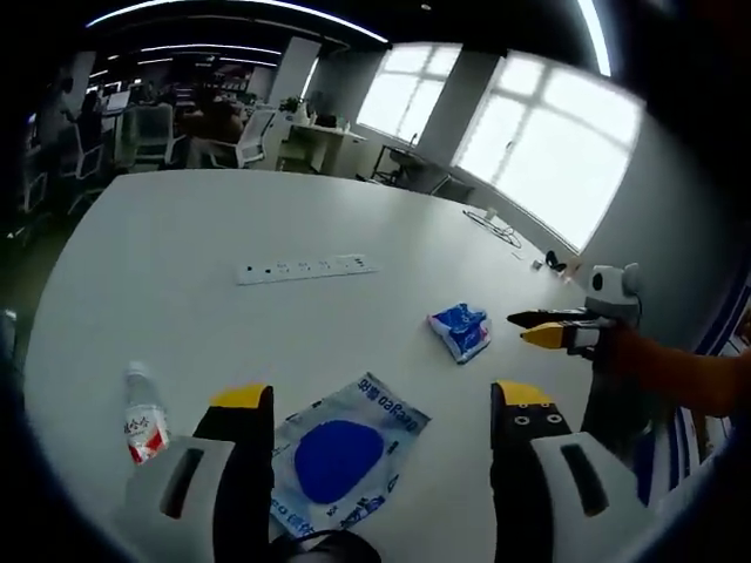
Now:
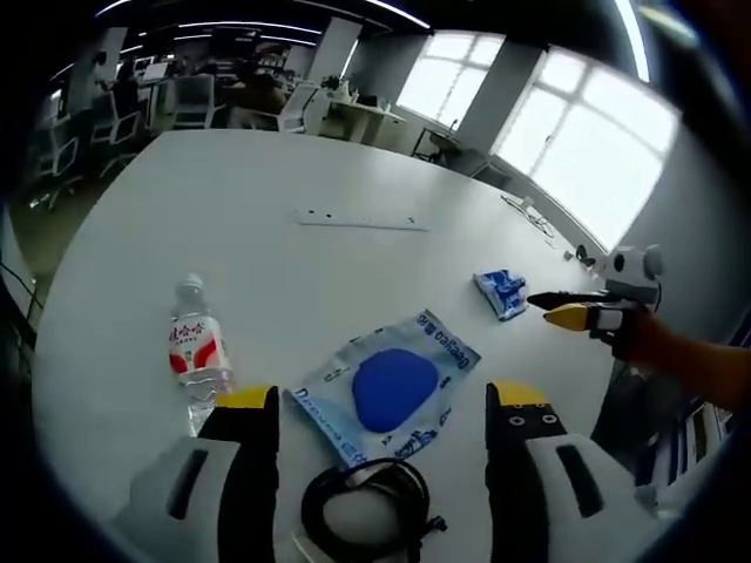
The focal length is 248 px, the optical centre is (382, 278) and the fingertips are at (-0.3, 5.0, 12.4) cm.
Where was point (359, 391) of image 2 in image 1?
[301, 466]
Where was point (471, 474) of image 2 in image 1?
[426, 531]
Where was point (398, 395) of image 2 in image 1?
[340, 468]
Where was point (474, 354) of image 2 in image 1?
[422, 416]
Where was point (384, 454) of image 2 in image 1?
[328, 525]
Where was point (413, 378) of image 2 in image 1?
[356, 447]
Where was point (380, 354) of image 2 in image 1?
[320, 428]
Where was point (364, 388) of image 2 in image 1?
[306, 463]
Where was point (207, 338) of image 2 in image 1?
[152, 431]
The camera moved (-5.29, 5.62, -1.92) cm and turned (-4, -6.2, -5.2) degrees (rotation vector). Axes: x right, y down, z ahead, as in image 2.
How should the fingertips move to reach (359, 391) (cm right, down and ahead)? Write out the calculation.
Same point in image 1: (301, 466)
Lens distortion: too large to triangulate
Depth by eye ≈ 21.8 cm
Right of the camera ≈ -2.2 cm
Down from the camera ≈ 10.7 cm
Offset = (right, down, depth) − fingertips = (-2.2, 10.7, 21.8) − (-0.3, 5.0, 12.4) = (-1.9, 5.7, 9.4) cm
Would closing now pinch that exact spot? no
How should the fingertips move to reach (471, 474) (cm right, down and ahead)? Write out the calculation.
Same point in image 1: (426, 531)
Lens distortion: too large to triangulate
Depth by eye ≈ 19.2 cm
Right of the camera ≈ 9.6 cm
Down from the camera ≈ 21.2 cm
Offset = (right, down, depth) − fingertips = (9.6, 21.2, 19.2) − (-0.3, 5.0, 12.4) = (9.9, 16.2, 6.8) cm
Would closing now pinch that exact spot? no
